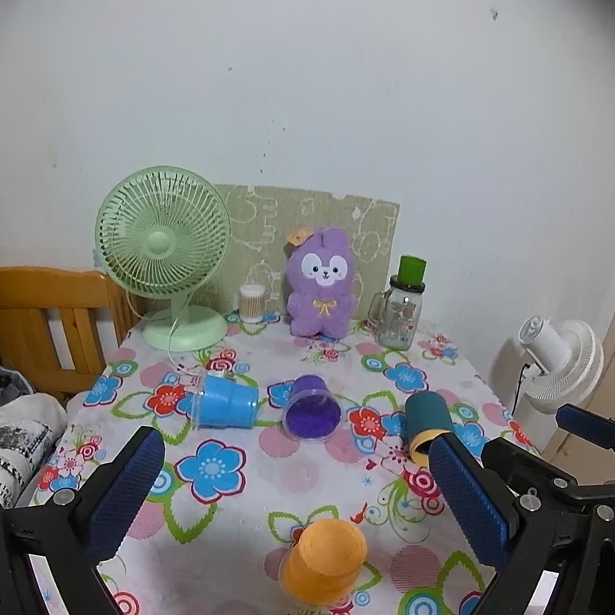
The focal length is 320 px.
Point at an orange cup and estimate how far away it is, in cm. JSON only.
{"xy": [323, 560], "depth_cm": 19.0}
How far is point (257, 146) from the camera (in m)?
0.552
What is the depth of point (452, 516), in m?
0.297
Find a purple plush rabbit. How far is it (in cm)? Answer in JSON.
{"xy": [320, 283], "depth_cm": 60.6}
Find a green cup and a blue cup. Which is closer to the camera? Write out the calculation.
Green cup: pixel (412, 270), depth ≈ 56.4 cm
Blue cup: pixel (225, 402), depth ≈ 38.0 cm
Compare the depths: 38.0 < 56.4
Answer: blue cup
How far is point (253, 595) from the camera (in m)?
0.218
